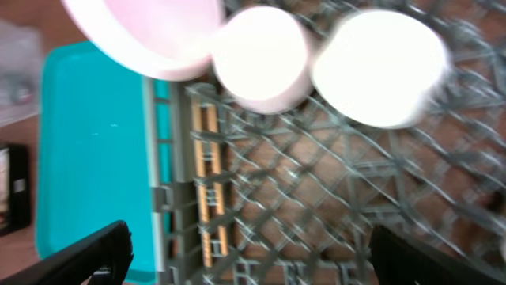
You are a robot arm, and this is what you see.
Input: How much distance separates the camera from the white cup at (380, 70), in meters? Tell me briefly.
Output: Looking through the camera, the white cup at (380, 70) is about 0.212 m away.
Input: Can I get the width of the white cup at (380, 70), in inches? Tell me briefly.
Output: The width across the white cup at (380, 70) works out to 3.9 in.
